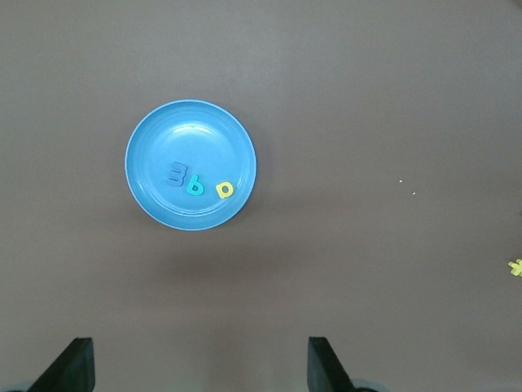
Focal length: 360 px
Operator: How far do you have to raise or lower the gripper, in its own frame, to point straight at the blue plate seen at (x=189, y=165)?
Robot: Up by 92 mm
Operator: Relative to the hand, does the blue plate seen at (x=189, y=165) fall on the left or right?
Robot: Left
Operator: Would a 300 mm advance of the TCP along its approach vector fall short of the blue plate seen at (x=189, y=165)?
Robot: Yes
